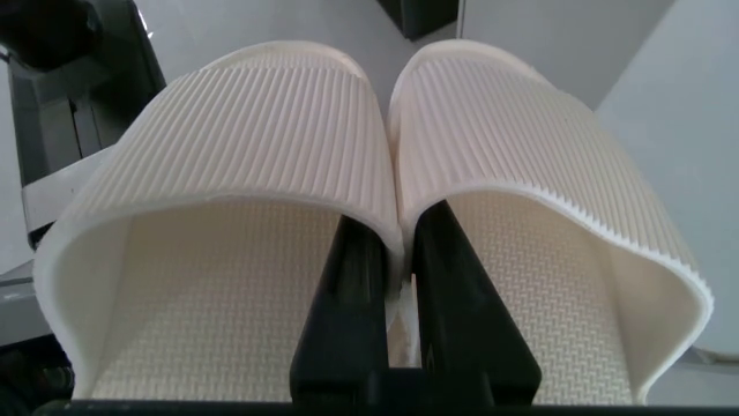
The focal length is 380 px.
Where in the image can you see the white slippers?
(231, 150)

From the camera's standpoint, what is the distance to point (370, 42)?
821 millimetres
